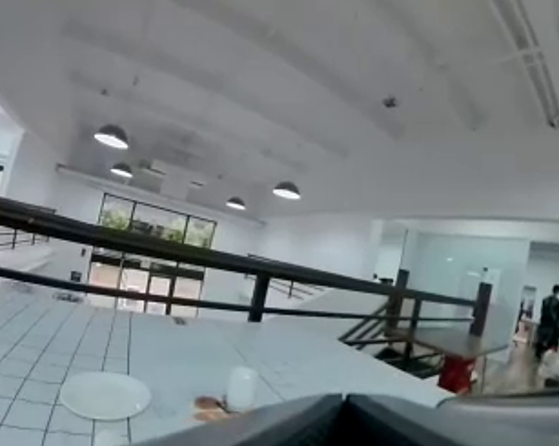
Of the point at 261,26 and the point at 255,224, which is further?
the point at 255,224

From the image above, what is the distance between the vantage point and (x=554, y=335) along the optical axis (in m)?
2.783

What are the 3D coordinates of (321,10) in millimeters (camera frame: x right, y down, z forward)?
(336, -2231, 2518)

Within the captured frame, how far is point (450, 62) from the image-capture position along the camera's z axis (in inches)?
99.29

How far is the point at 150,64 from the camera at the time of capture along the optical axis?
3.709 meters

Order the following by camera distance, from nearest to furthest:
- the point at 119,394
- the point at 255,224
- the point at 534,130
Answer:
1. the point at 119,394
2. the point at 534,130
3. the point at 255,224

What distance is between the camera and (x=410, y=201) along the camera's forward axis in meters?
3.886

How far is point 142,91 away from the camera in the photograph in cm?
428.9

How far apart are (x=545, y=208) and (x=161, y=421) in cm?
383.4

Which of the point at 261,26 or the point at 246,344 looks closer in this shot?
the point at 246,344

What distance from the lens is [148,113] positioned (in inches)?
183.37

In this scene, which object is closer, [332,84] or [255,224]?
[332,84]

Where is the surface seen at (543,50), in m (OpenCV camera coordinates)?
(2.268, -1.714, 1.607)

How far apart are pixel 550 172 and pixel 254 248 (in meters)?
5.344

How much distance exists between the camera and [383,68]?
303.3cm

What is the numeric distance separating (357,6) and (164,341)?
3.147 meters

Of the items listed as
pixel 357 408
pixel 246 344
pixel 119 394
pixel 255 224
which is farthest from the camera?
pixel 255 224

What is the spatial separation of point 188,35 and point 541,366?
6793mm

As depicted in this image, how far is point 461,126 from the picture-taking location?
3457 mm

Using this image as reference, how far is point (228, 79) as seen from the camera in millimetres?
3923

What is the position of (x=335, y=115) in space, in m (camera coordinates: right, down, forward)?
(0.850, -1.734, 4.231)

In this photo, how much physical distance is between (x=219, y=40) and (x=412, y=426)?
159.17 inches

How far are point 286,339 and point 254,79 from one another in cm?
382.5
